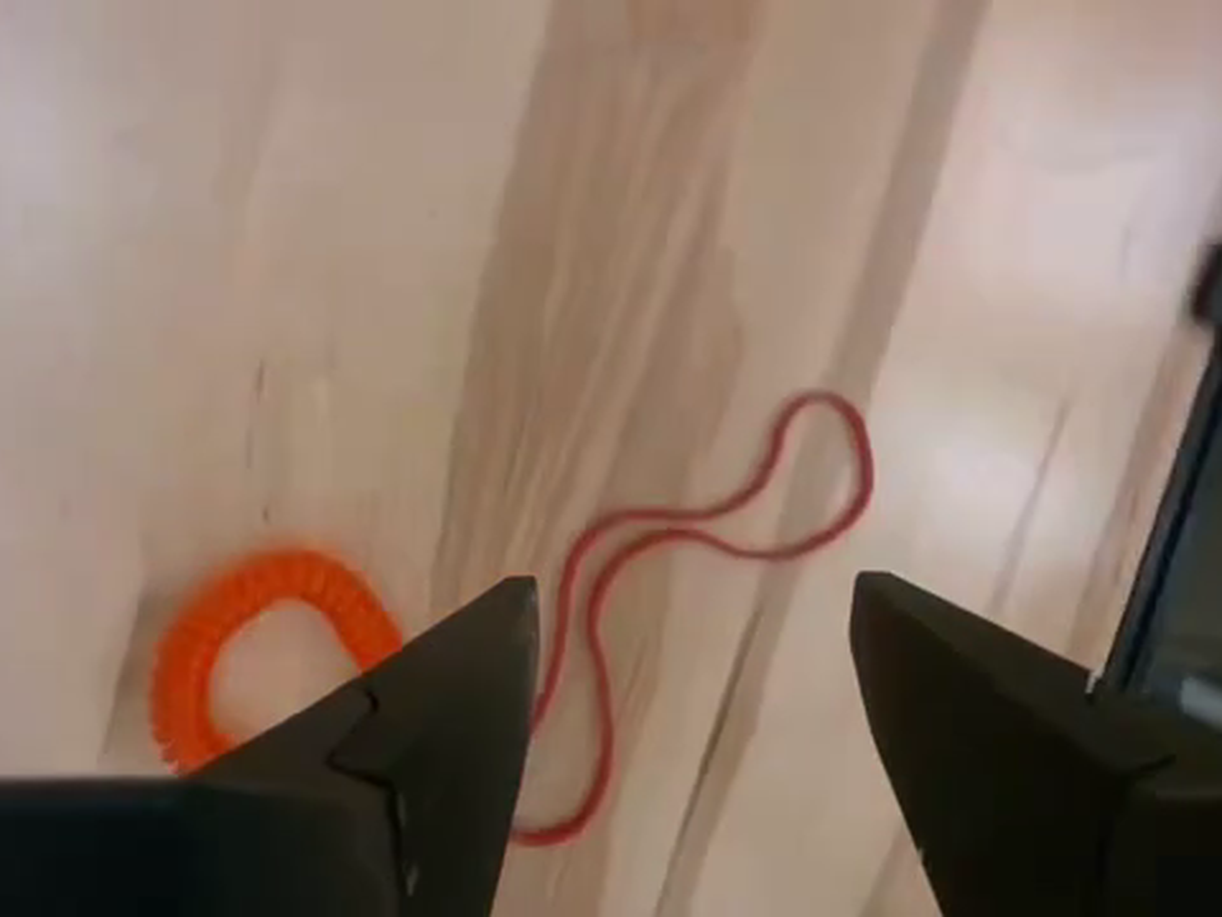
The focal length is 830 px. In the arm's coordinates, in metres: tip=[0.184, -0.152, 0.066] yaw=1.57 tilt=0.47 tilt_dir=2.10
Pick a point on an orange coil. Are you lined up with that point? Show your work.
Orange coil: pixel (283, 574)
Spot straight below the gripper: (536, 514)
Error right in the picture ≈ -0.052 m
Error up in the picture ≈ -0.008 m
Picture right, in the arm's axes = (cos(yaw), sin(yaw)) = (cos(1.57), sin(1.57)) = (0.001, 1.000)
Picture up, in the arm's axes = (-sin(yaw), cos(yaw)) = (-1.000, 0.001)
Move = error right × picture right + error up × picture up = -0.052 × (0.001, 1.000) + (-0.008) × (-1.000, 0.001) = (0.008, -0.052) m
New position = tip + move = (0.184, -0.152) + (0.008, -0.052) = (0.192, -0.204) m
Length of the move = √(0.008² + (-0.052)²) = 0.053 m
Lined up (within 0.02 m)? 0.053 ≥ 0.02, so no
